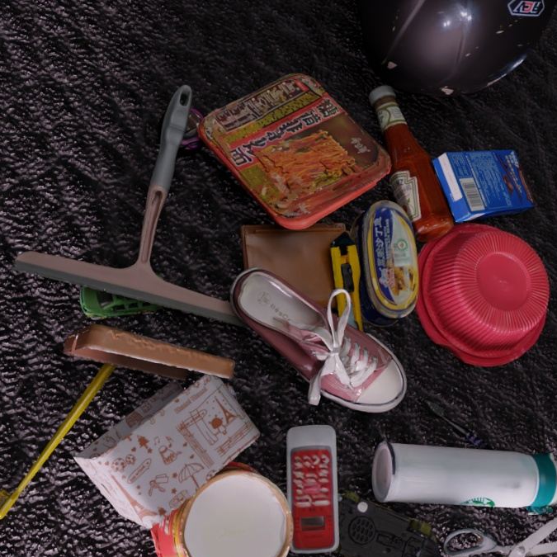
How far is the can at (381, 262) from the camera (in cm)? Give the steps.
Edges: (378, 201), (394, 323)
True size ≈ 15.0 cm
Apparent size = √((394 − 378)² + (323 − 201)²) = 123 px
Focal length ≈ 760 px
Depth = focal length × true size ÷ apparent size = 760 × 15.0 ÷ 123 = 92.7 cm
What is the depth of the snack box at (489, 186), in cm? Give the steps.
Edges: (445, 197), (521, 169)
True size ≈ 10.5 cm
Apparent size = √((521 − 445)² + (197 − 169)²) = 81 px
Depth = focal length × true size ÷ apparent size = 760 × 10.5 ÷ 81 = 98.5 cm
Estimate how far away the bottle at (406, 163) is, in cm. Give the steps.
Edges: (377, 86), (436, 238)
True size ≈ 20.6 cm
Apparent size = √((436 − 377)² + (238 − 86)²) = 163 px
Depth = focal length × true size ÷ apparent size = 760 × 20.6 ÷ 163 = 96.0 cm
